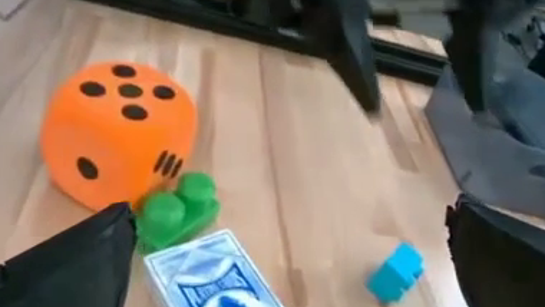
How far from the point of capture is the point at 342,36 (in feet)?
0.95

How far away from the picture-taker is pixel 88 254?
81 millimetres

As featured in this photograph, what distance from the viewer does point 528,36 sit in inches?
152.81

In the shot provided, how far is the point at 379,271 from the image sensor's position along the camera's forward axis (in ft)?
1.12

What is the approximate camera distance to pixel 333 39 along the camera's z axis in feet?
0.96

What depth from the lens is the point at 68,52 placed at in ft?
1.50

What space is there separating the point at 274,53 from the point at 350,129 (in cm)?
15.3

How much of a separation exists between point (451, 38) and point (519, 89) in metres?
0.34

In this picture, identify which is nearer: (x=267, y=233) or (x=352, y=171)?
(x=267, y=233)

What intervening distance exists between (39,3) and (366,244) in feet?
1.10

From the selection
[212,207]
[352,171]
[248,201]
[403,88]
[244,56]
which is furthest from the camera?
[403,88]

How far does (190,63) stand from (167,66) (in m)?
0.03

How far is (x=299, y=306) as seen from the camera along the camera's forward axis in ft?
1.05

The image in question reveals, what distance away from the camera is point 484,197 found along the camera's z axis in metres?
0.48

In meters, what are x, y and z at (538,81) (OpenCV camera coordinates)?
(0.337, -0.092, 0.601)

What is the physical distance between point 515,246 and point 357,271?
0.29 meters

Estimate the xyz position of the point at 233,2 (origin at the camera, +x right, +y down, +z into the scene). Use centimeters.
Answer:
(-5.1, -19.3, 59.5)

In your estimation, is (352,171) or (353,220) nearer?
(353,220)

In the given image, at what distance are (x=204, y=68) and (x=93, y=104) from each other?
238 millimetres

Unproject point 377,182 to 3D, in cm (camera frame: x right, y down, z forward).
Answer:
(10.1, 2.8, 45.5)

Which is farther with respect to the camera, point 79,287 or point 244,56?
point 244,56

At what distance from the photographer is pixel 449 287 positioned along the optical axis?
0.38 m

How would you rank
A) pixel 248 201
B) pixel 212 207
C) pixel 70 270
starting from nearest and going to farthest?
pixel 70 270
pixel 212 207
pixel 248 201
